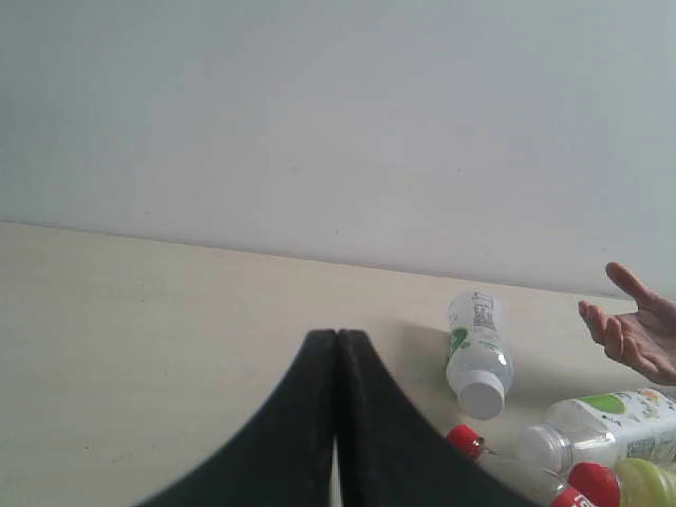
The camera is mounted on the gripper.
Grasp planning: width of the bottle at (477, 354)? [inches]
2.2 inches
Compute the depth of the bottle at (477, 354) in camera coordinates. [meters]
0.469 meters
